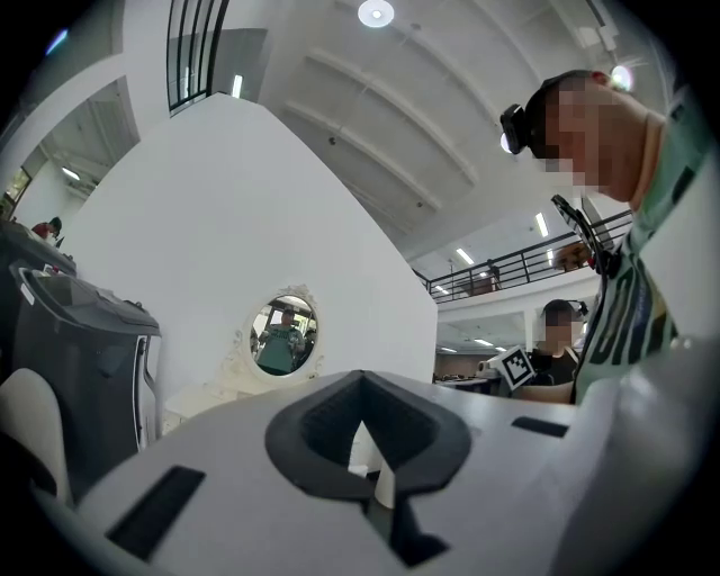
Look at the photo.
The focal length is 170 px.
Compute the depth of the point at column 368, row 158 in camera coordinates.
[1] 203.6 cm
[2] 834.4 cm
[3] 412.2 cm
[3] 412.2 cm
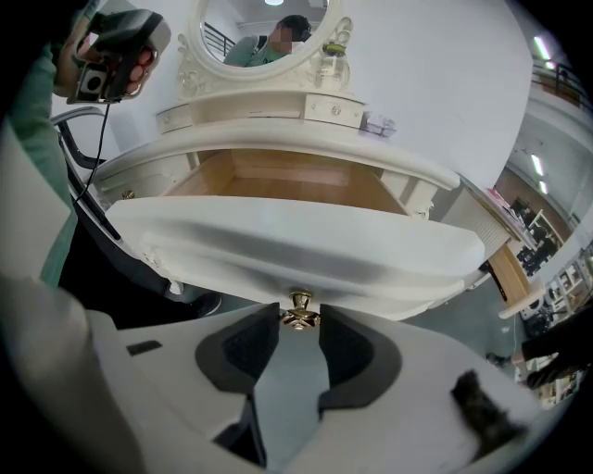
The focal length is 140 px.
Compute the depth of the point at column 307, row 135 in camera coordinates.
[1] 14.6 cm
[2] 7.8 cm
[1] 14.6 cm
